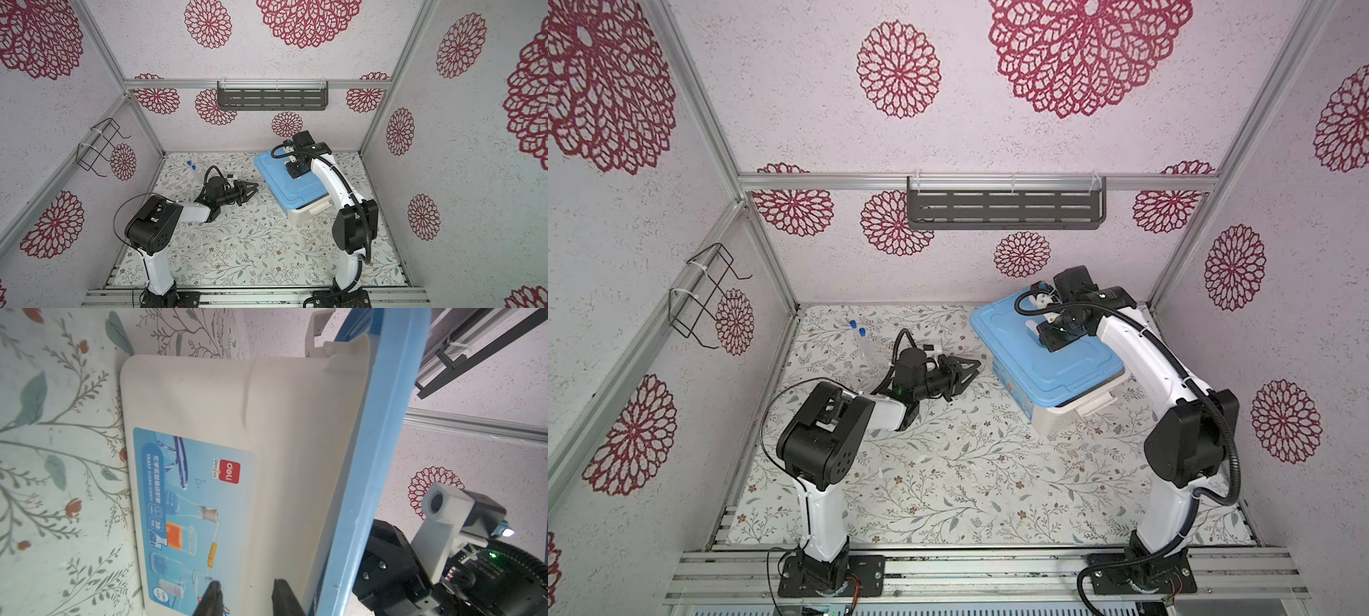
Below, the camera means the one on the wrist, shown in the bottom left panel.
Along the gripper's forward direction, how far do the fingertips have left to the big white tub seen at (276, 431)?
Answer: 6.7cm
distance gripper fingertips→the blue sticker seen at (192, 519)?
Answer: 9.5cm
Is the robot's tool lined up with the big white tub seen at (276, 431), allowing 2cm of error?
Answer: no
